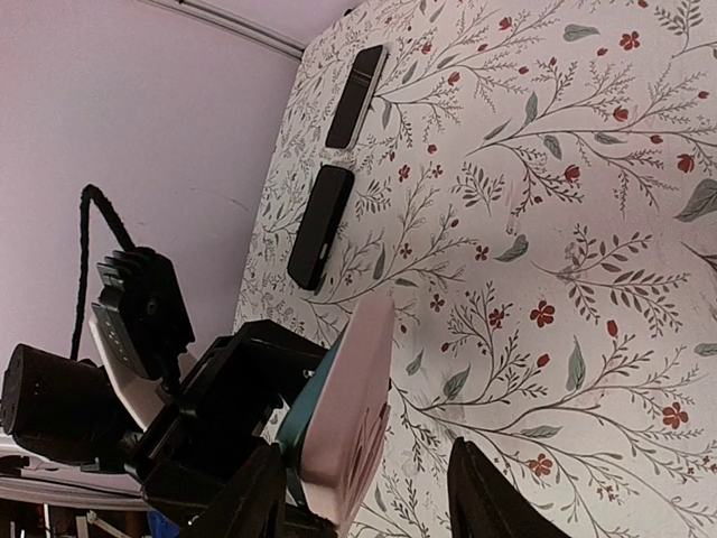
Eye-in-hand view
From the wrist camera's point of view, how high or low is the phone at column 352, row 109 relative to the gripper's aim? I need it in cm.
Looking through the wrist camera, the vertical separation between the gripper's forward line and the phone at column 352, row 109 is 7.4 centimeters up.
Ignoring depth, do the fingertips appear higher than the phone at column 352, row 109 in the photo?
No.
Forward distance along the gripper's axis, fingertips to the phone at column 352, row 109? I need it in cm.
The along-axis distance from the fingertips to the phone at column 352, row 109 works out to 43.1 centimeters.
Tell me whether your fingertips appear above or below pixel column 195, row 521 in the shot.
The fingertips appear above pixel column 195, row 521 in the shot.
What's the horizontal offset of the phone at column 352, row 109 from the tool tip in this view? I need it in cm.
Measured left/right from the fingertips, the phone at column 352, row 109 sits 1.0 centimeters to the left.
